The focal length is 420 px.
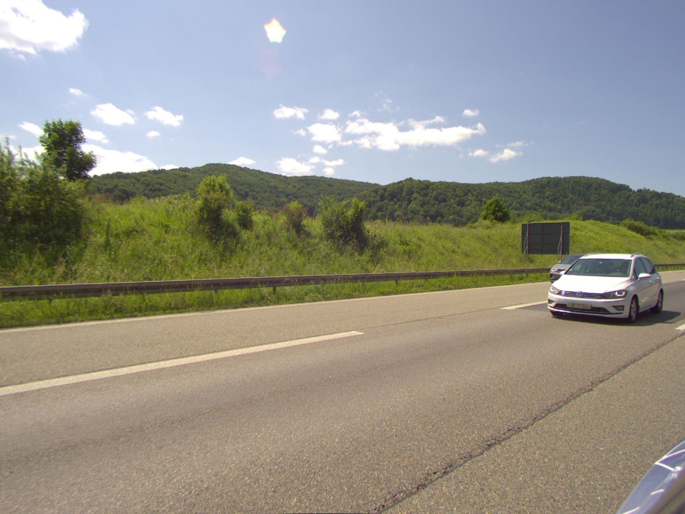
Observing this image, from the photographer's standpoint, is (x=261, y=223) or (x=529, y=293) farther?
(x=261, y=223)

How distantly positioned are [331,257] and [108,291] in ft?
37.0

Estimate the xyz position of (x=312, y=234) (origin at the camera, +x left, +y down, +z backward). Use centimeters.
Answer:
(149, -109, -2103)

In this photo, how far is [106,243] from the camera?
14224 millimetres

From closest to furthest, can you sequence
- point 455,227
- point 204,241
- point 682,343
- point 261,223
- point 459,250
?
1. point 682,343
2. point 204,241
3. point 261,223
4. point 459,250
5. point 455,227

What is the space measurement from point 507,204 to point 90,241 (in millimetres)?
62388

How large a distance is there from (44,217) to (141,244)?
3208 mm

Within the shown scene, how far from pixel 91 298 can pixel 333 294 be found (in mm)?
7174

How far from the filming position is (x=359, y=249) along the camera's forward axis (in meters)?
22.0

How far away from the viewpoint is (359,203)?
22644mm

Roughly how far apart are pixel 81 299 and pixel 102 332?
2.53 m

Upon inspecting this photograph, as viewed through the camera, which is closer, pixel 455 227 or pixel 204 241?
pixel 204 241

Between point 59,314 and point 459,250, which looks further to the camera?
point 459,250

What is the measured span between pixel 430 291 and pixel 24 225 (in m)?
14.3

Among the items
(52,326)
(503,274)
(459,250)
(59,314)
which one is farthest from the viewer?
(459,250)

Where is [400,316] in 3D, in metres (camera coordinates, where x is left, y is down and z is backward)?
(-1.37, 1.36, -10.10)

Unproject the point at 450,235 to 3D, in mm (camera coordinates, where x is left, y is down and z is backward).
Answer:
(-7659, -1456, -30634)

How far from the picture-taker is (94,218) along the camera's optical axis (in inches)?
603

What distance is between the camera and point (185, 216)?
1741cm

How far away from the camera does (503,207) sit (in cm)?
6553

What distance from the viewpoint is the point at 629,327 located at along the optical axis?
29.1 feet

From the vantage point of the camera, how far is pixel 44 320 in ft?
28.9

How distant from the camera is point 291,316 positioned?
10.1m
